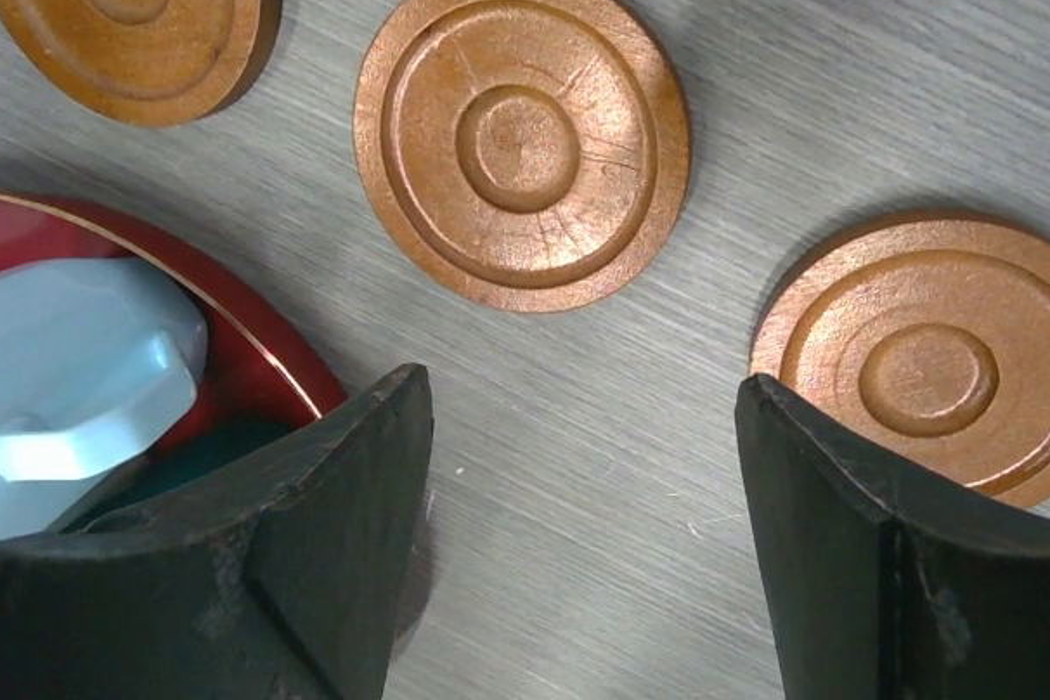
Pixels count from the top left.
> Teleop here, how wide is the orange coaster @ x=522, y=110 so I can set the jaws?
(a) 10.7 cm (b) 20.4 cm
(a) 10.7 cm
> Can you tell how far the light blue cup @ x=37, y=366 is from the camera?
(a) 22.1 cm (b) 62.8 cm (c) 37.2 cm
(a) 22.1 cm
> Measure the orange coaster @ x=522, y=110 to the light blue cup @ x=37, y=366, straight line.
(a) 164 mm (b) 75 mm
(a) 164 mm
